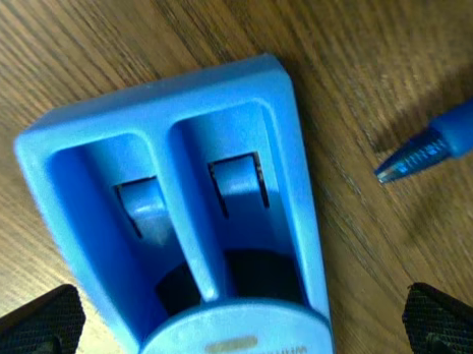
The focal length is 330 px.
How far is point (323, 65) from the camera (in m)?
0.08
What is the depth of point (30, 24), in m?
0.07
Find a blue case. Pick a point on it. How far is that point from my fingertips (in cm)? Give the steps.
Where the fingertips would meet: pixel (244, 300), depth ≈ 9.5 cm
Blue case: pixel (164, 169), depth ≈ 6.2 cm
Ahead = object depth − fingertip depth = 6.2 − 9.5 = -3.3 cm
Right of the fingertips ≈ -1.5 cm
Down from the fingertips ≈ -3.6 cm
Straight-line distance = √(ahead² + right² + down²) = √((-3.3)² + (-1.5)² + (-3.6)²) = 5.1 cm
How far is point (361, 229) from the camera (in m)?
0.10
